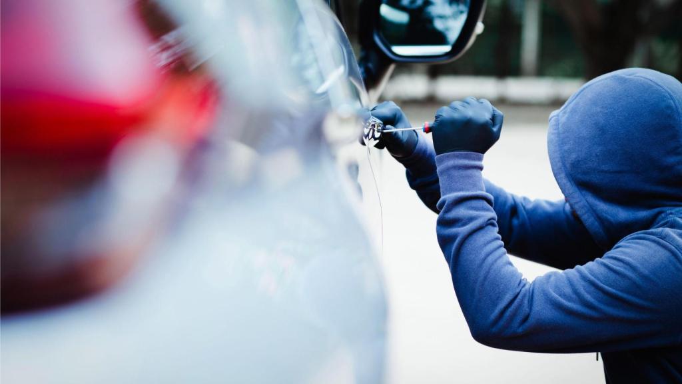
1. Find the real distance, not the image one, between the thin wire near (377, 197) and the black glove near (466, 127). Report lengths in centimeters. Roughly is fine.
roughly 18cm
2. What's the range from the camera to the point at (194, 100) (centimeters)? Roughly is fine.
roughly 118cm
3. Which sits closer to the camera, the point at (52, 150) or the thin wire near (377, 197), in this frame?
the point at (52, 150)
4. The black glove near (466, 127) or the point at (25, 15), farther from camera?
the black glove near (466, 127)
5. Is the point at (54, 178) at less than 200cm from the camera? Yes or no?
yes
